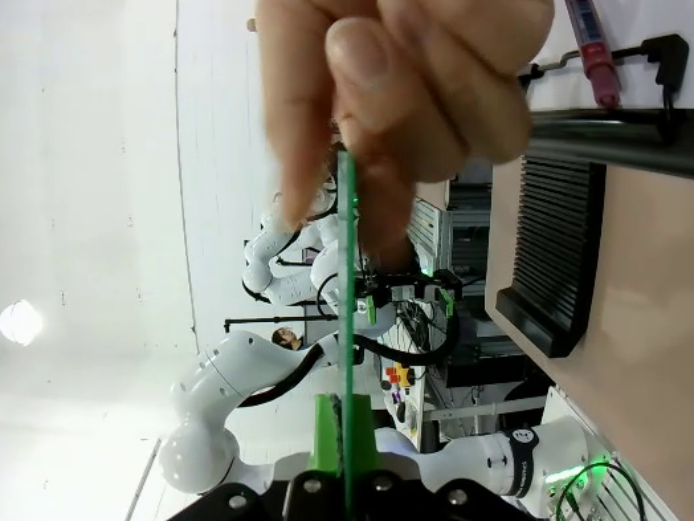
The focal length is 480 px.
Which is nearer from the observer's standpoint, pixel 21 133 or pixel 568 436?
pixel 568 436

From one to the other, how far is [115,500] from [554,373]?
3527mm

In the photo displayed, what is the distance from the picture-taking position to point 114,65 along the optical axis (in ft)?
13.92

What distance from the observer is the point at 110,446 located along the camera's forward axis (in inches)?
140.96

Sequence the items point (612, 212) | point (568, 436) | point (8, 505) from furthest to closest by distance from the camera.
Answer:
1. point (8, 505)
2. point (568, 436)
3. point (612, 212)

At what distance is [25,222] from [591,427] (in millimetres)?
5593

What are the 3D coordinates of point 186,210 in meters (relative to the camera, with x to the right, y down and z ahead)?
(-1.674, -0.538, 4.773)

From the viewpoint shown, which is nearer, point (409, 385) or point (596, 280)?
point (596, 280)

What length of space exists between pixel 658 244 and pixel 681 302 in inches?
2.52

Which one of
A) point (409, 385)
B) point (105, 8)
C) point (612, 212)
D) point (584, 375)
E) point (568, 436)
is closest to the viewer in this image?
point (612, 212)

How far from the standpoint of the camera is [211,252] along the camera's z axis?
494.0 cm

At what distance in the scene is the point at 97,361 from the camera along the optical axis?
495.2 centimetres

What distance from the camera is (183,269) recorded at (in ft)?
16.23

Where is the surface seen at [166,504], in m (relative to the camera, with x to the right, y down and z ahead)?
(-1.326, 1.787, 3.014)

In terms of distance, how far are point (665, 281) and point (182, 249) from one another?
4.94 m

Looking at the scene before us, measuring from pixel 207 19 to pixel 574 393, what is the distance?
4.83 m

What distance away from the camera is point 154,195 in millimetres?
4690

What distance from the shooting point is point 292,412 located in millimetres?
4307

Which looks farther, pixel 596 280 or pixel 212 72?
pixel 212 72

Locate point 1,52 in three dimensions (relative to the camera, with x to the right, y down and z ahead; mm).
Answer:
(-3807, -2405, 3970)

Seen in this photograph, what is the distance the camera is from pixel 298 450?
379.1 cm

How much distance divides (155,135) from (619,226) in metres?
4.81

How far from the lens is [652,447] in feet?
1.27
